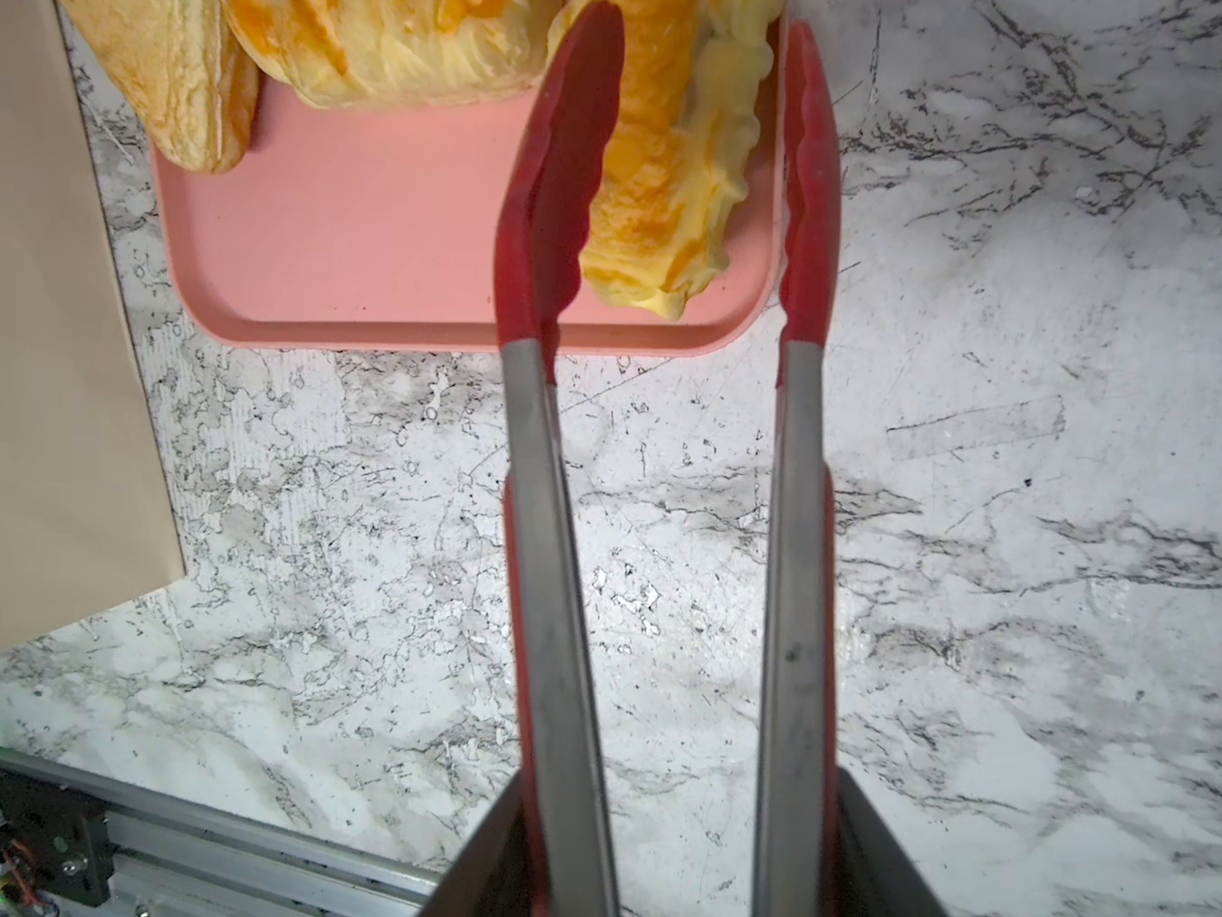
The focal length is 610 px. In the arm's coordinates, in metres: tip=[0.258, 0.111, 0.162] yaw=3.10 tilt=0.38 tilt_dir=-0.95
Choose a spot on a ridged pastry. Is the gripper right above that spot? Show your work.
Ridged pastry: at (667, 169)
Going straight down, the gripper lands at: (769, 523)
Error right in the picture ≈ -0.028 m
Error up in the picture ≈ 0.113 m
Picture right, in the arm's axes = (cos(yaw), sin(yaw)) = (cos(3.10), sin(3.10)) = (-0.999, 0.042)
Picture up, in the arm's axes = (-sin(yaw), cos(yaw)) = (-0.042, -0.999)
Move = error right × picture right + error up × picture up = -0.028 × (-0.999, 0.042) + 0.113 × (-0.042, -0.999) = (0.023, -0.114) m
Goal = tip + move = (0.258, 0.111) + (0.023, -0.114) = (0.281, -0.003) m
Distance to move = √(0.023² + (-0.114)²) = 0.116 m
Lined up (within 0.02 m)? 0.116 ≥ 0.02, so no
